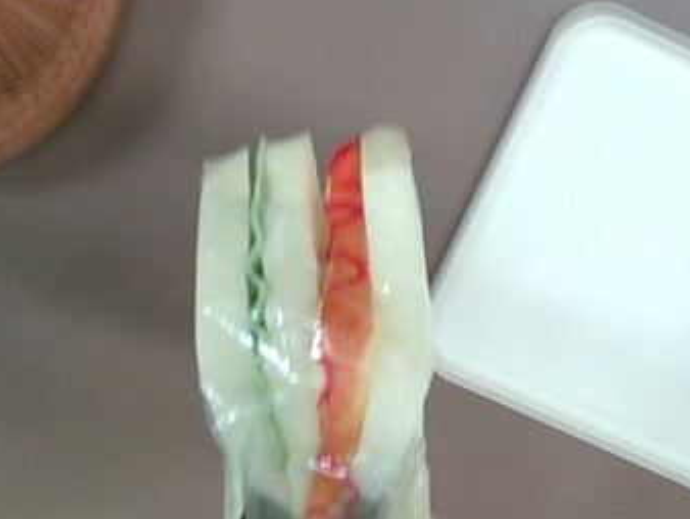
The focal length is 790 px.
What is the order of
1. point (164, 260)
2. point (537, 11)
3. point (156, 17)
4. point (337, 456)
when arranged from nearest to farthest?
point (337, 456)
point (537, 11)
point (156, 17)
point (164, 260)

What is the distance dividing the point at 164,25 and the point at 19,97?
0.103 m

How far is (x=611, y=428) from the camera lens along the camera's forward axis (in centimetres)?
54.3

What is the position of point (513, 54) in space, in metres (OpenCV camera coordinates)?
(0.108, -0.131, 0.492)

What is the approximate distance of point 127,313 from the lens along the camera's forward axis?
22.97 inches

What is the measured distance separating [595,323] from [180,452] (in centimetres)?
31.4

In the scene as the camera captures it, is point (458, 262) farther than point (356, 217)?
Yes

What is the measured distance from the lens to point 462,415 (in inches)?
22.07

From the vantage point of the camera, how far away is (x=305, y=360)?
135mm

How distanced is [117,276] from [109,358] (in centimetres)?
6.2

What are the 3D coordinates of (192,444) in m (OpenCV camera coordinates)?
(-0.109, 0.134, 0.602)

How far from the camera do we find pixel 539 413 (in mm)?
550

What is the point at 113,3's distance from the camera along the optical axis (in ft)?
1.566

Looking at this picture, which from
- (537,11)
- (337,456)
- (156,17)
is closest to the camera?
(337,456)

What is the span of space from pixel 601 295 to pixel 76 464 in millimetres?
405

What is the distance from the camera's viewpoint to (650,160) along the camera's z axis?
0.493 meters

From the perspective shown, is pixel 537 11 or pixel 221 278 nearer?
pixel 221 278

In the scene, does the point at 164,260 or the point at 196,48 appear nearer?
the point at 196,48

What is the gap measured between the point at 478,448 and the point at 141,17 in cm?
37.4

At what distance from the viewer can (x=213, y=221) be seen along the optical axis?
15.0 cm

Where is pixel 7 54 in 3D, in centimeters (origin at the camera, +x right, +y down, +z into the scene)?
(-22.1, -13.6, 53.2)

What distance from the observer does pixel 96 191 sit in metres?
0.562

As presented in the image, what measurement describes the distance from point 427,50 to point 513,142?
81 mm
